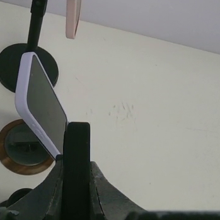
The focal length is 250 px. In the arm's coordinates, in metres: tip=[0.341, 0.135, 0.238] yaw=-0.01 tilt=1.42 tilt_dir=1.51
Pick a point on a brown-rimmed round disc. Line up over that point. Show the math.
Brown-rimmed round disc: at (22, 150)
Spot straight below the gripper: (76, 166)
Error right in the picture ≈ -0.021 m
Error up in the picture ≈ 0.109 m
Picture right, in the arm's axes = (cos(yaw), sin(yaw)) = (cos(-0.01), sin(-0.01)) = (1.000, -0.010)
Picture up, in the arm's axes = (-sin(yaw), cos(yaw)) = (0.010, 1.000)
Move = error right × picture right + error up × picture up = -0.021 × (1.000, -0.010) + 0.109 × (0.010, 1.000) = (-0.020, 0.109) m
Goal = tip + move = (0.341, 0.135) + (-0.020, 0.109) = (0.321, 0.244) m
Distance to move = √((-0.020)² + 0.109²) = 0.111 m
Lined up already (within 0.02 m)? 0.111 ≥ 0.02, so no
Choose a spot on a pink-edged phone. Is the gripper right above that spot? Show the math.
Pink-edged phone: at (73, 14)
Spot straight below the gripper: (76, 166)
Error right in the picture ≈ 0.007 m
Error up in the picture ≈ 0.216 m
Picture right, in the arm's axes = (cos(yaw), sin(yaw)) = (cos(-0.01), sin(-0.01)) = (1.000, -0.010)
Picture up, in the arm's axes = (-sin(yaw), cos(yaw)) = (0.010, 1.000)
Move = error right × picture right + error up × picture up = 0.007 × (1.000, -0.010) + 0.216 × (0.010, 1.000) = (0.009, 0.216) m
Goal = tip + move = (0.341, 0.135) + (0.009, 0.216) = (0.350, 0.351) m
Distance to move = √(0.009² + 0.216²) = 0.216 m
Lined up (within 0.02 m)? 0.216 ≥ 0.02, so no
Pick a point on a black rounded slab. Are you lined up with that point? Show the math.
Black rounded slab: at (77, 192)
Spot straight below the gripper: (76, 166)
Error right in the picture ≈ -0.009 m
Error up in the picture ≈ -0.025 m
Picture right, in the arm's axes = (cos(yaw), sin(yaw)) = (cos(-0.01), sin(-0.01)) = (1.000, -0.010)
Picture up, in the arm's axes = (-sin(yaw), cos(yaw)) = (0.010, 1.000)
Move = error right × picture right + error up × picture up = -0.009 × (1.000, -0.010) + (-0.025) × (0.010, 1.000) = (-0.009, -0.025) m
Goal = tip + move = (0.341, 0.135) + (-0.009, -0.025) = (0.332, 0.110) m
Distance to move = √((-0.009)² + (-0.025)²) = 0.027 m
Lined up (within 0.02 m)? 0.027 ≥ 0.02, so no
